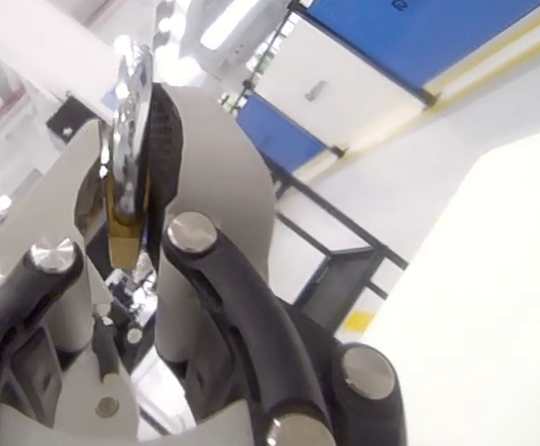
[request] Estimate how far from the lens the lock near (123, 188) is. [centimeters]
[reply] 10.9 cm.
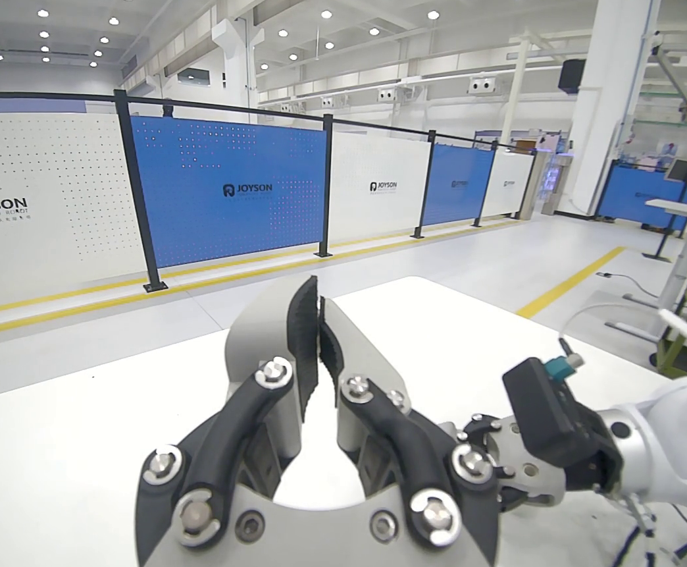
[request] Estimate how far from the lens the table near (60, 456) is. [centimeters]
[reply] 30.1 cm.
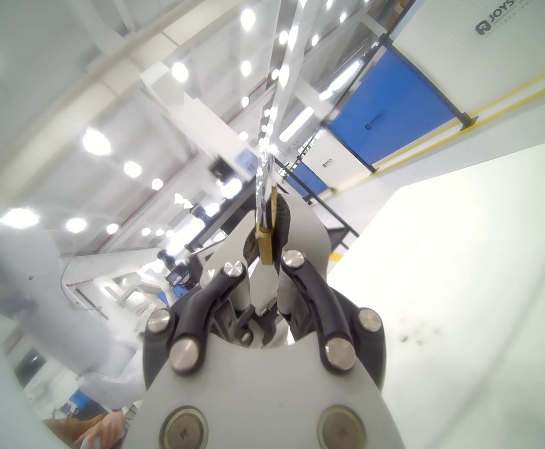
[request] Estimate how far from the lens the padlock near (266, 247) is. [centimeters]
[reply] 11.2 cm.
